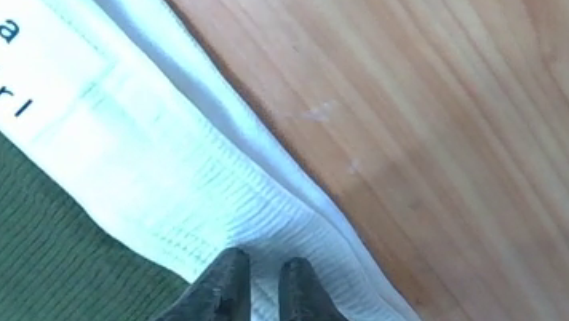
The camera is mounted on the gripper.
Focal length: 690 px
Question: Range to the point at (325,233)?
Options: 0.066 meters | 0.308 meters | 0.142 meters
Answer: 0.142 meters

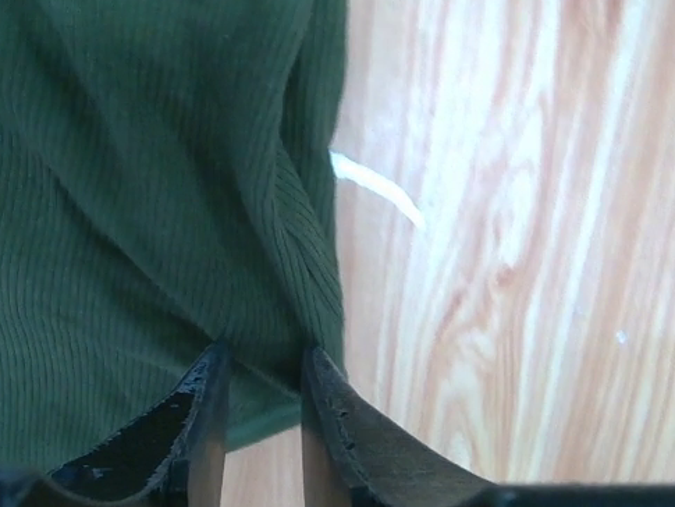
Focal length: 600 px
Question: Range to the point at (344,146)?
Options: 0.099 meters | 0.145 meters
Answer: 0.145 meters

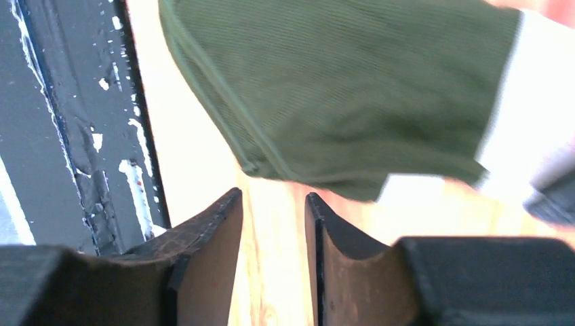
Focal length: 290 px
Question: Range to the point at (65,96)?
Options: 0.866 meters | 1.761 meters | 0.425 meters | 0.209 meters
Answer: 0.209 meters

